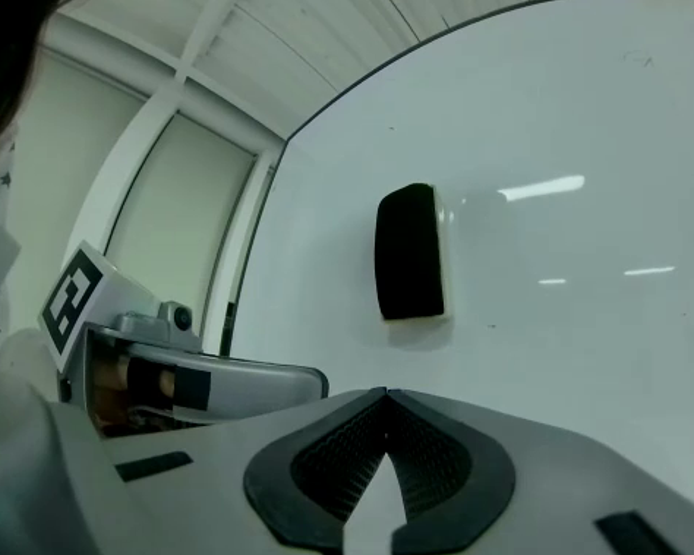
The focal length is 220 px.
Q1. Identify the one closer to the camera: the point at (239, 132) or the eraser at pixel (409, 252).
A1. The eraser at pixel (409, 252)

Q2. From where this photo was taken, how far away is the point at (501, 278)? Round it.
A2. 13 cm

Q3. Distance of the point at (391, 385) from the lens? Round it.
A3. 17 cm

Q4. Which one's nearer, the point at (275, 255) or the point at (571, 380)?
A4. The point at (571, 380)

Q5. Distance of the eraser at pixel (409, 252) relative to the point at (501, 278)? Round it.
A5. 7 cm

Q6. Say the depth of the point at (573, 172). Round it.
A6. 11 cm

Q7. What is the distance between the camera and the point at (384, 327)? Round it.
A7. 20 cm

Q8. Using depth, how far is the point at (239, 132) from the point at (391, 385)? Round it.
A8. 170 cm

